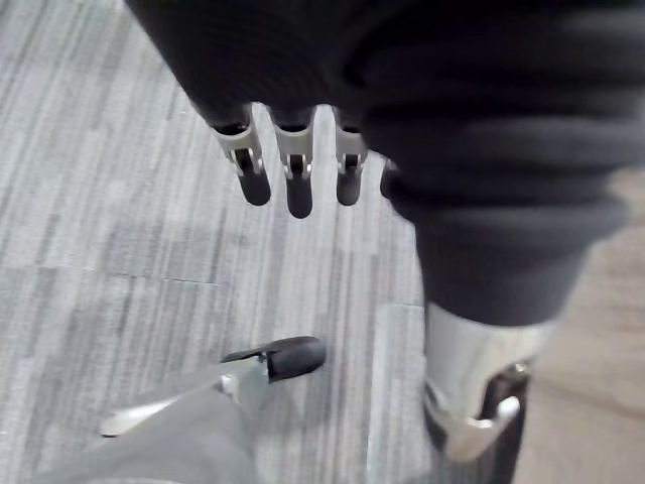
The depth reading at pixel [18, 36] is 59.6 centimetres.
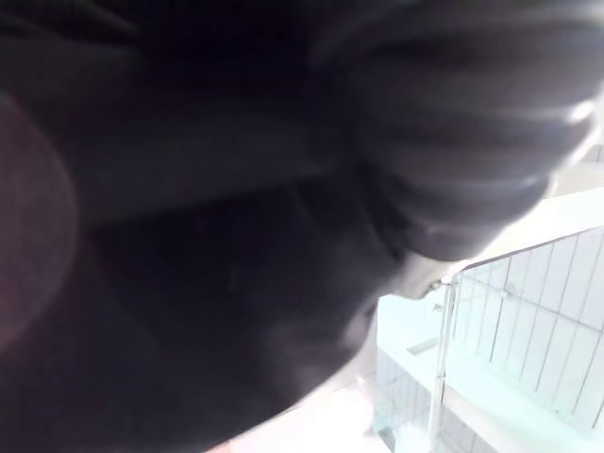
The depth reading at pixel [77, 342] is 6.6 centimetres.
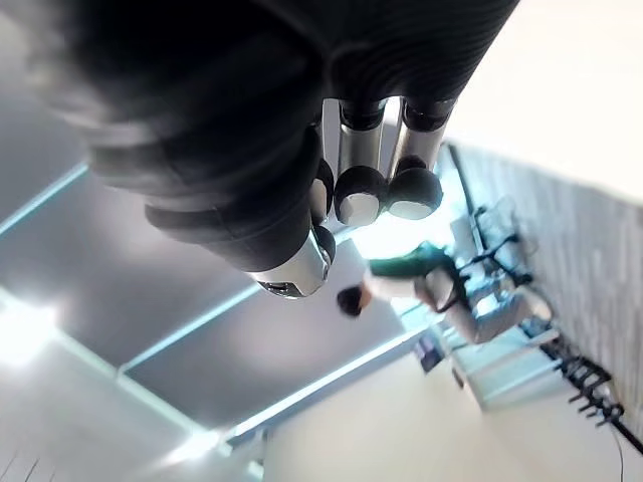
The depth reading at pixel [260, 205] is 6.4 centimetres.
